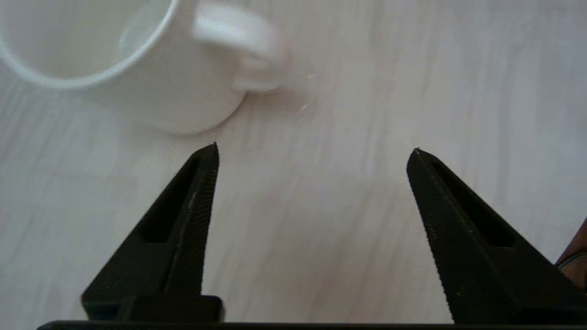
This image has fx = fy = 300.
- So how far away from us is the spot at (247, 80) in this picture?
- about 17.1cm
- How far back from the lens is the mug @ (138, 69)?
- about 12.2cm
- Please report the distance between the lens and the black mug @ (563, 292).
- not in frame
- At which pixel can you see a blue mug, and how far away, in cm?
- not in frame
